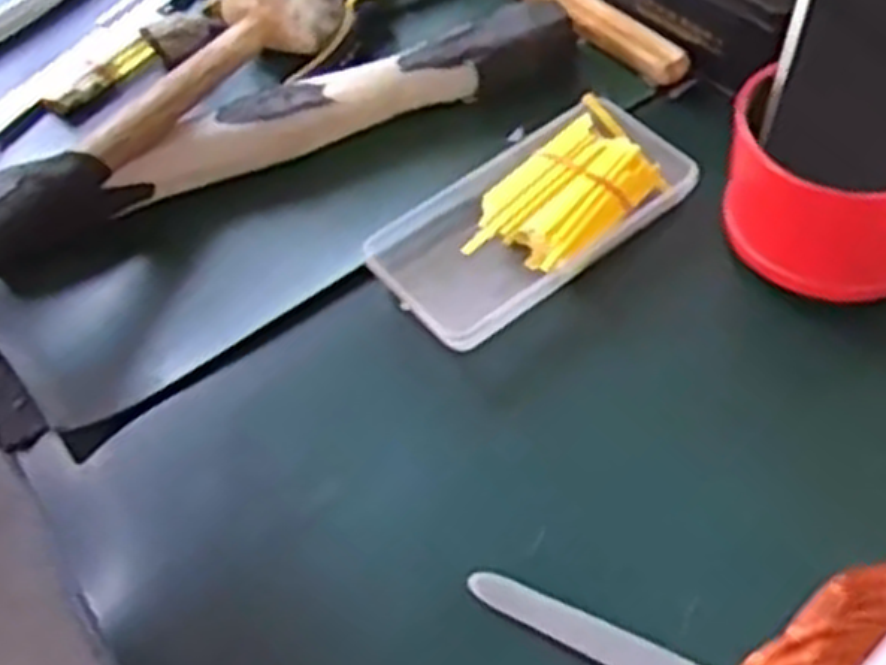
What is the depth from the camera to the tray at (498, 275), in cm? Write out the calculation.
Opposite edges: (402, 309), (656, 132)
True size across the line of sight ≈ 14.8 cm
Apparent size = √((656 - 402)² + (309 - 132)²) = 310 px
Focal length ≈ 1180 px
Depth = focal length × true size / apparent size = 1180 × 14.8 / 310 = 56.3 cm
